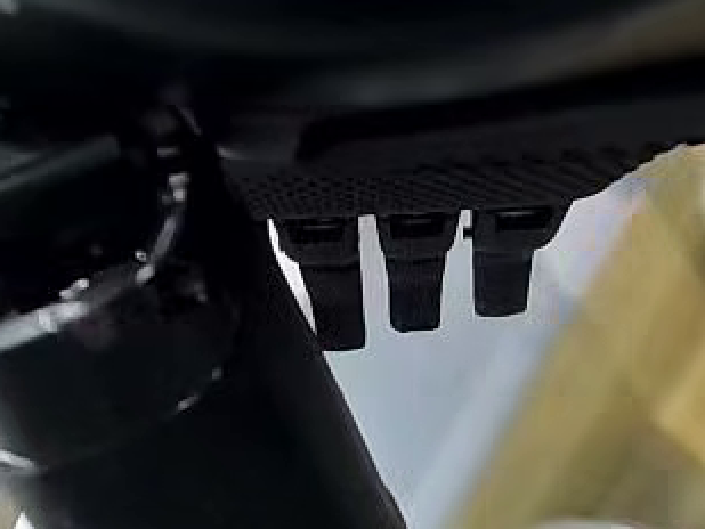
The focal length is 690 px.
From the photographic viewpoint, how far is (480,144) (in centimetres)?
6.1

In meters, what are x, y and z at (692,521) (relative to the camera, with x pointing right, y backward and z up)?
(0.175, -0.336, -0.131)

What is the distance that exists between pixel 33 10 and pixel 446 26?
0.028 metres

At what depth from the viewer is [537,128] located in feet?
0.195

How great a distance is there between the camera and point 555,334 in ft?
1.497

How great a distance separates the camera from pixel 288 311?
0.066m

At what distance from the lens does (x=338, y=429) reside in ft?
0.226

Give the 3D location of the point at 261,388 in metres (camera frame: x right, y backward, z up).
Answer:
(-0.008, -0.061, -0.011)

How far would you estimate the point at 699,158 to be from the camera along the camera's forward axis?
400 millimetres

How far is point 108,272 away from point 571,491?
41.4 centimetres

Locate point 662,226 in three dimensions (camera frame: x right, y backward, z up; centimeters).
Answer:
(17.8, -40.5, 2.0)

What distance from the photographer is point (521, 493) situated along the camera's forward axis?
41.9 cm

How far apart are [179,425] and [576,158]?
0.042 metres

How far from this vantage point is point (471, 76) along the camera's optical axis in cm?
5.4

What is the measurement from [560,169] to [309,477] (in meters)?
0.037

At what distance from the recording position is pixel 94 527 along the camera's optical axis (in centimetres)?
5.8

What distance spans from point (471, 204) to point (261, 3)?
3.1 cm

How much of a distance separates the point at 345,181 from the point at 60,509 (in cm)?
3.9
